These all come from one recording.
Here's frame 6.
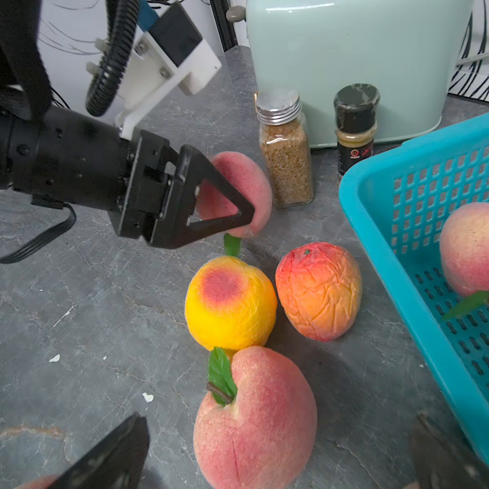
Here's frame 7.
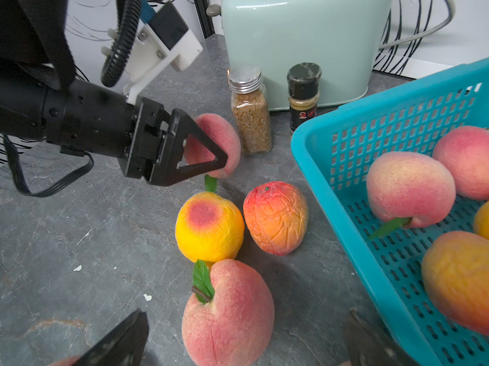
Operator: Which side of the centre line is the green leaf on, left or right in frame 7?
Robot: right
